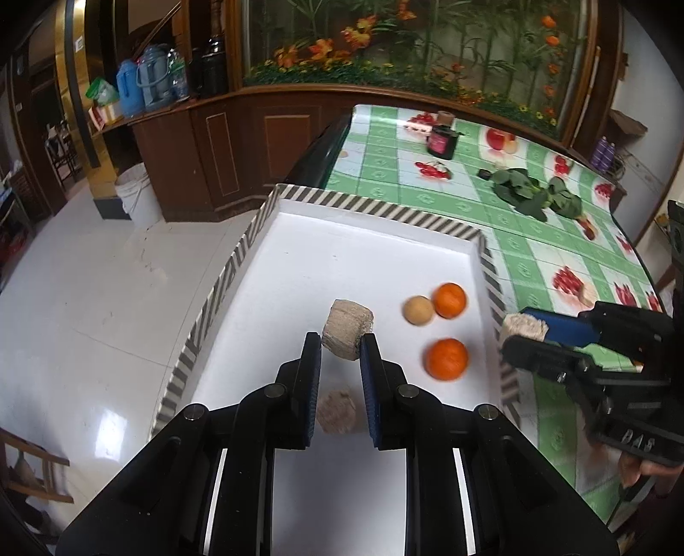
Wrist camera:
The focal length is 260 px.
Operator: Note to self: check how much farther pixel (233, 107) is from the camera than pixel (489, 179). I need it in centimeters.
Robot: 61.8 centimetres
Operator: Quick one: depth of pixel (199, 337)? I need it in centimeters.
Robot: 15.4 centimetres
Operator: Is it pixel (521, 140) or pixel (536, 326) that's closer to the camera?
Robot: pixel (536, 326)
Operator: Is it pixel (280, 395) or pixel (502, 388) that's farther from the camera?
Robot: pixel (502, 388)
Operator: So how far is pixel (199, 337) from pixel (502, 388)? I need it in centimeters.
Robot: 22.2 centimetres
